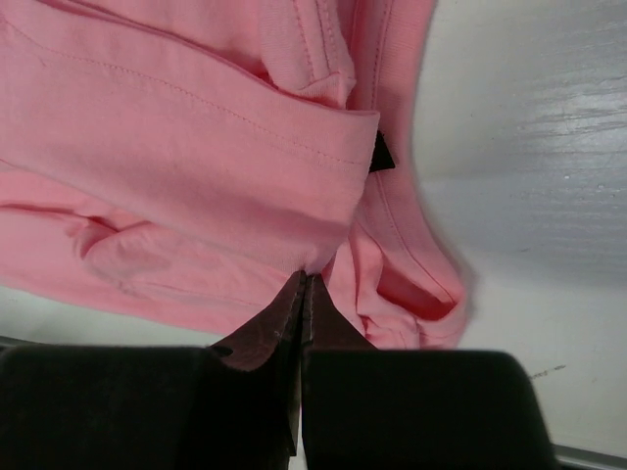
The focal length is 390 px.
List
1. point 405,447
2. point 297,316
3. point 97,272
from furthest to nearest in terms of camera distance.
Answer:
1. point 97,272
2. point 297,316
3. point 405,447

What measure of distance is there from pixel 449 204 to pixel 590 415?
15.9 centimetres

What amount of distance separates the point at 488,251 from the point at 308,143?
91mm

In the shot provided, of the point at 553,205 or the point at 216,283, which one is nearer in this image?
the point at 553,205

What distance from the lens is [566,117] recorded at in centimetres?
12.1

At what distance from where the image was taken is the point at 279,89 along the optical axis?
0.409 ft

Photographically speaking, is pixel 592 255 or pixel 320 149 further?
pixel 592 255

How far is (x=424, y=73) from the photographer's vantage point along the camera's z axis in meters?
0.127

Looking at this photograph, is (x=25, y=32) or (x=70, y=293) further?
(x=70, y=293)

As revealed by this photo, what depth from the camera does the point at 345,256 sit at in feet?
0.581

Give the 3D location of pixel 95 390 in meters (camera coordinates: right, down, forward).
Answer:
(-0.019, 0.013, 0.031)

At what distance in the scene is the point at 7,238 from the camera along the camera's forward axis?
0.253 meters

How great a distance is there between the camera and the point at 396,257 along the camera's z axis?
0.173m

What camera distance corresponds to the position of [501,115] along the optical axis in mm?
127

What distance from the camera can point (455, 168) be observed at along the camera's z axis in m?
0.145

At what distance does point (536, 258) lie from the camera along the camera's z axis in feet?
0.519

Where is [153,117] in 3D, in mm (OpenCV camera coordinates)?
(-64, -43, 144)

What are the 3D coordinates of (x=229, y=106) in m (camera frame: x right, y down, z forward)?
(-0.032, -0.043, 0.132)

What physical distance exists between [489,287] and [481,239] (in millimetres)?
29

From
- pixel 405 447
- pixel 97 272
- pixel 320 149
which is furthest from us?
pixel 97 272

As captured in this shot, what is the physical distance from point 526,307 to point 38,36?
231 mm

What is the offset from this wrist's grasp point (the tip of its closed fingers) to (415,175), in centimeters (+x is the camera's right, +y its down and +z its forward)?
(4.3, -4.1, 0.3)

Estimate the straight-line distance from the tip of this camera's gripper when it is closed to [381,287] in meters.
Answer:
0.051

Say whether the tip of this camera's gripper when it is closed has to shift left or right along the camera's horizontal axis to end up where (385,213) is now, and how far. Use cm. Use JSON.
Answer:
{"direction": "right", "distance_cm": 3.2}

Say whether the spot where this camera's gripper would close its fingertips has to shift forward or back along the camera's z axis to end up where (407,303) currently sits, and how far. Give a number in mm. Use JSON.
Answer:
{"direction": "forward", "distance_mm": 38}

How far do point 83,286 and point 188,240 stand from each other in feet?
0.381

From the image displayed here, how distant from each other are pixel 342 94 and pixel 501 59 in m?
0.050
